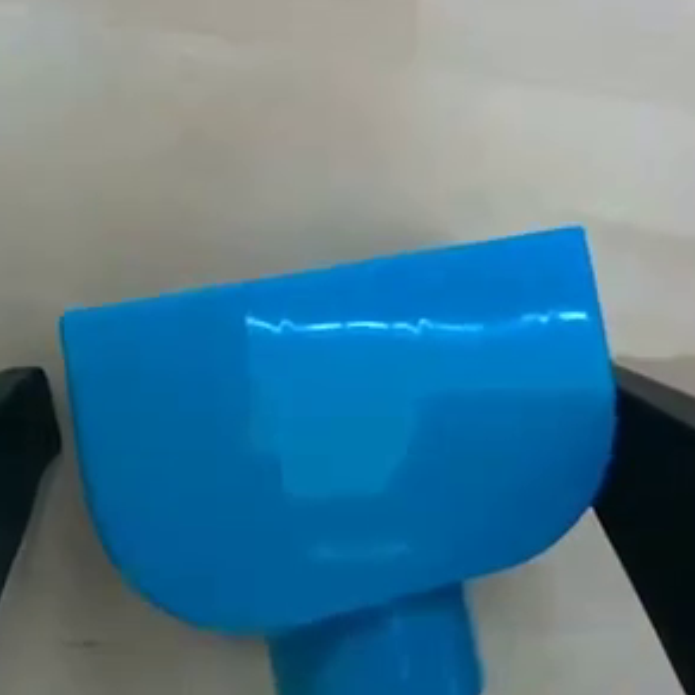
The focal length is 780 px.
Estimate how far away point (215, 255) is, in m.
0.12
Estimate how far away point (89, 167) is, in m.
0.11
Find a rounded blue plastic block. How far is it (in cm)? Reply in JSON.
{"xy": [339, 417], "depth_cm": 8.4}
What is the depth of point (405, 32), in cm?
12.5
